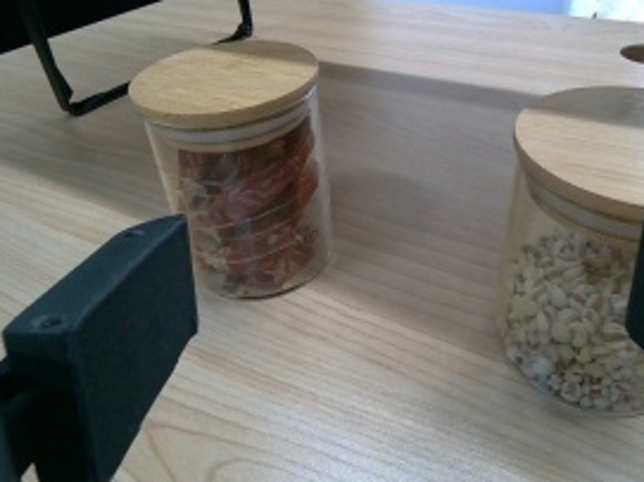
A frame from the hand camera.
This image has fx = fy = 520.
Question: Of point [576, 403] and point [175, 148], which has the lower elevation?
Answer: point [576, 403]

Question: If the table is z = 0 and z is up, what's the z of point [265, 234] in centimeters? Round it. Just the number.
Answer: 3

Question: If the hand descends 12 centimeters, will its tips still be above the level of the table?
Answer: Nope.

